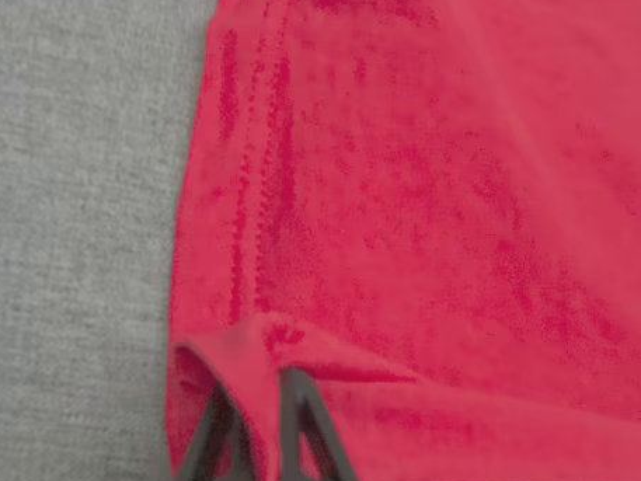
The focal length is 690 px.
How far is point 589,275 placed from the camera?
16.2 cm

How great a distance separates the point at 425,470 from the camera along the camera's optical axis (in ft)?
0.42

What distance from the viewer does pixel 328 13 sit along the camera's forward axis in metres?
0.17

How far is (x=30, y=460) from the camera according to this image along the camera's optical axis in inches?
4.26

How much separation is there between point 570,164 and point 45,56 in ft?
0.41

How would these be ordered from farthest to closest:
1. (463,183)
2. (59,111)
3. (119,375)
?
(463,183) > (59,111) > (119,375)

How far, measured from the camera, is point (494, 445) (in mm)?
132

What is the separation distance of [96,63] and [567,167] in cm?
11.4

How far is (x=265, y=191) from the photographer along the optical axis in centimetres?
14.4

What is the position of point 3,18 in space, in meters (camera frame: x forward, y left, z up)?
(0.148, 0.067, 0.047)

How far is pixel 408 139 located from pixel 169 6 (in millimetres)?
63

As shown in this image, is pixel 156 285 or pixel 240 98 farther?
pixel 240 98

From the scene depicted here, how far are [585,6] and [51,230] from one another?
6.67 inches

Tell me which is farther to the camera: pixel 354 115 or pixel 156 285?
pixel 354 115

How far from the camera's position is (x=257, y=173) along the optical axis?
14.5 cm

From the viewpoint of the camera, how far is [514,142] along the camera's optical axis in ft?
0.55

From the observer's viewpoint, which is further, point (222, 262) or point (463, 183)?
point (463, 183)

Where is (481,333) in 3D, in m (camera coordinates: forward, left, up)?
(0.149, -0.035, -0.020)

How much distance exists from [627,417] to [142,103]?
0.12 m

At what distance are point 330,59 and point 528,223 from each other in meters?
0.06

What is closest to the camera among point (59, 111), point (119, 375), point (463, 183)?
point (119, 375)

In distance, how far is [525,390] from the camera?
0.478ft

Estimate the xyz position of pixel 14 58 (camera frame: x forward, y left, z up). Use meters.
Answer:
(0.144, 0.063, 0.037)
